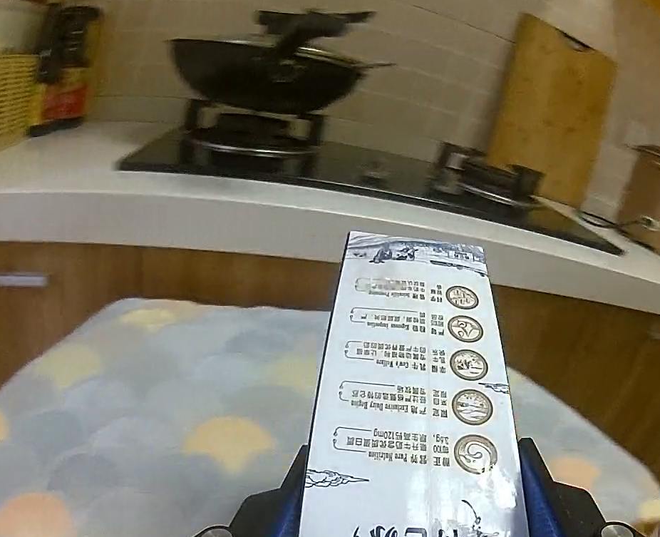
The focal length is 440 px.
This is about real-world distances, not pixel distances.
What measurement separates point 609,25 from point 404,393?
1240mm

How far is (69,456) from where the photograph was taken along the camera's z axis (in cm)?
22.1

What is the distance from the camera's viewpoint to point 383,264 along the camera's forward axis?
148mm

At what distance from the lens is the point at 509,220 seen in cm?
52.7

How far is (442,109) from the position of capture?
3.083ft

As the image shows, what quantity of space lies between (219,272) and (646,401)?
769 mm

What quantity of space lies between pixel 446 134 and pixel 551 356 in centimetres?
61.0

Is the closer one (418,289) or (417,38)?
(418,289)

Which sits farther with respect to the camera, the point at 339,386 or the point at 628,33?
the point at 628,33

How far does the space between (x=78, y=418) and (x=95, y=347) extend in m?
0.07

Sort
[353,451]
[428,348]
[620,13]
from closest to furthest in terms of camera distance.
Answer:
1. [353,451]
2. [428,348]
3. [620,13]

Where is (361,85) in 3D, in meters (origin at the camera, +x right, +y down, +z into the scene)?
(0.053, -0.402, 0.900)

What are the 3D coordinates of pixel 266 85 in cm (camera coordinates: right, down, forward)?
(-8.9, -23.7, 53.1)

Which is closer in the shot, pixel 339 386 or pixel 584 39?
pixel 339 386

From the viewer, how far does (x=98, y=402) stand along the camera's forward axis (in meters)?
0.27

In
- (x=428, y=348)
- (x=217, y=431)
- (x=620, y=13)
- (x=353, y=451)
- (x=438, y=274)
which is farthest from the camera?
(x=620, y=13)

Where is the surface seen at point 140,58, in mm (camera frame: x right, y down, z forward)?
(-419, -456, 799)

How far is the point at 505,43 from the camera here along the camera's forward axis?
34.71 inches

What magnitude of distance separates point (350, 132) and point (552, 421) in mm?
760

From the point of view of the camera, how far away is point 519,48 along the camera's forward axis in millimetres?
866

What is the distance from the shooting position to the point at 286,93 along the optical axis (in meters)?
0.55

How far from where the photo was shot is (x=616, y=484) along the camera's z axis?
0.27 metres

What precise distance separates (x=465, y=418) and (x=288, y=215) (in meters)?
0.32
